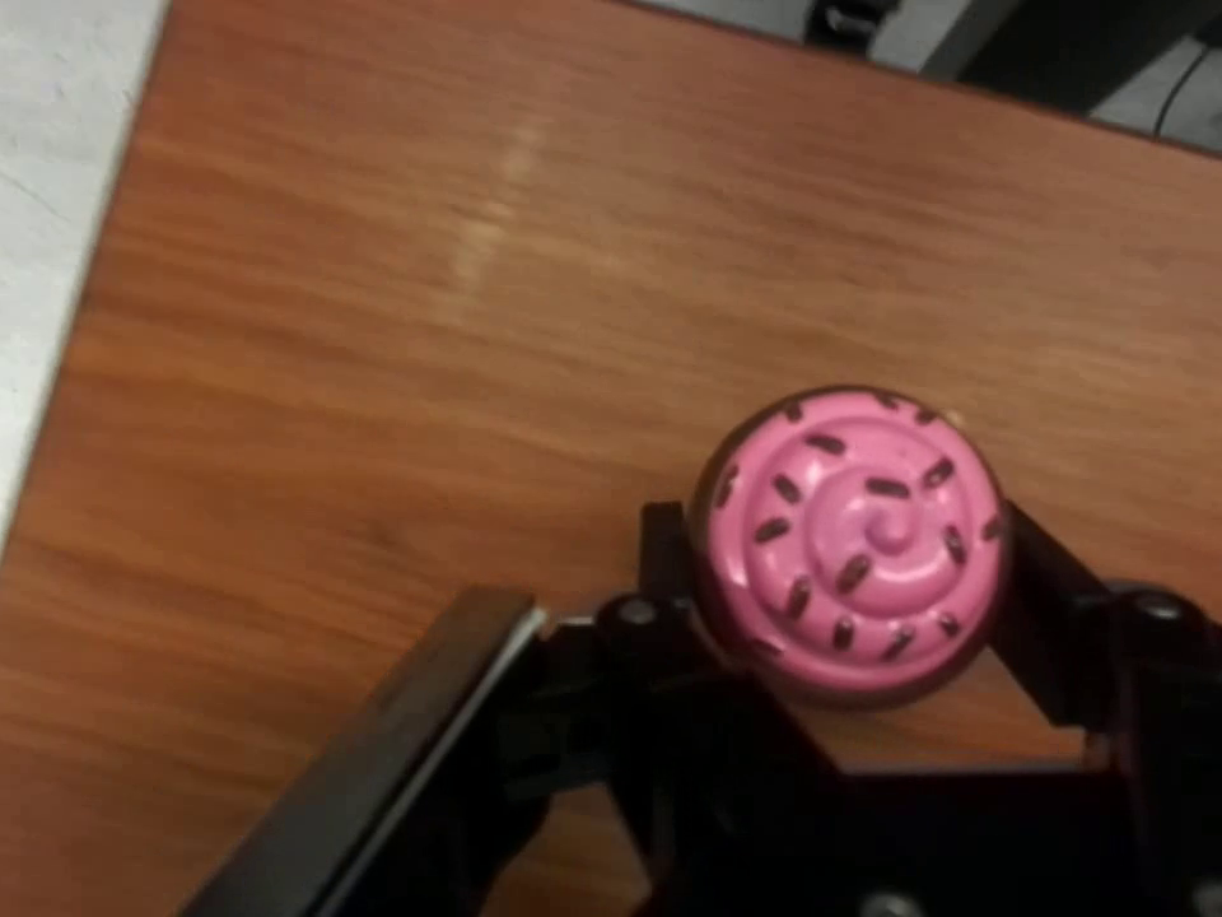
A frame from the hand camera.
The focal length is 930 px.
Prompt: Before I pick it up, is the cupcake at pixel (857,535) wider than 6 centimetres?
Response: no

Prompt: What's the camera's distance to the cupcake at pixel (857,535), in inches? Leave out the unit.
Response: 5.0

